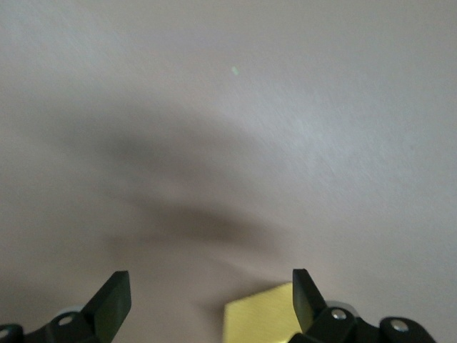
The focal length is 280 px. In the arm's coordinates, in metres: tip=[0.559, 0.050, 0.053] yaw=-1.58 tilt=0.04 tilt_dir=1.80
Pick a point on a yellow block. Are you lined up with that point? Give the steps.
Yellow block: at (262, 317)
Going straight down, the gripper lands at: (218, 238)
Offset right in the image ≈ 0.032 m
Offset up in the image ≈ -0.049 m
Image right, in the arm's axes = (cos(yaw), sin(yaw)) = (cos(-1.58), sin(-1.58)) = (-0.009, -1.000)
Image up, in the arm's axes = (-sin(yaw), cos(yaw)) = (1.000, -0.009)
Move = offset right * image right + offset up * image up = 0.032 * (-0.009, -1.000) + (-0.049) * (1.000, -0.009) = (-0.049, -0.032) m
Goal = tip + move = (0.559, 0.050) + (-0.049, -0.032) = (0.510, 0.018) m
Distance to move = sqrt((-0.049)^2 + (-0.032)^2) = 0.059 m
Lined up (within 0.02 m)? 0.059 >= 0.02, so no
